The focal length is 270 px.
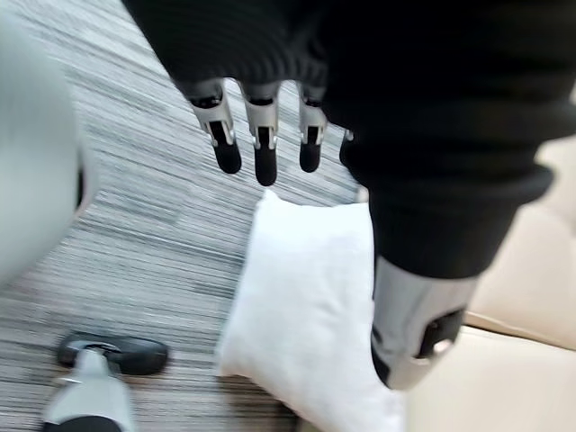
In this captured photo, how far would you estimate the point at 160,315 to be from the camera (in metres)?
0.55

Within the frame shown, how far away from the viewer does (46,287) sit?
46.5 cm

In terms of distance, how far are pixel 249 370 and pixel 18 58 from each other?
500 mm

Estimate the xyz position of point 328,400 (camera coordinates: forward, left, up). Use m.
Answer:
(0.368, -0.045, -0.242)

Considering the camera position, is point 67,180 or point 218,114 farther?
point 67,180

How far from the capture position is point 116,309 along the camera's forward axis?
1.686 ft

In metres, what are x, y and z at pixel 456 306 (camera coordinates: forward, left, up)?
(0.068, -0.041, -0.021)

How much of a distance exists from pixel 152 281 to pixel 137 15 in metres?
0.57

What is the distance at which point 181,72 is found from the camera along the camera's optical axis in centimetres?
8.2

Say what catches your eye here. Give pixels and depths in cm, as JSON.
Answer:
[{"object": "grey cushion", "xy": [306, 306], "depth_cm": 41.3}]

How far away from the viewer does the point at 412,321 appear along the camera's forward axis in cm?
7.3

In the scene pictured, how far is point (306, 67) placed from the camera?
6.8 centimetres

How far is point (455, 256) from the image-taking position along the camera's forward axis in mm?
60

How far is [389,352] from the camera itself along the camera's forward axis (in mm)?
84

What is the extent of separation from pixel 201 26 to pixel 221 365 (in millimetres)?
611

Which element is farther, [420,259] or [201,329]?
[201,329]

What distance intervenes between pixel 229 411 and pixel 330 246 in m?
0.47

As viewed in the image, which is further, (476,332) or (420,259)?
(476,332)
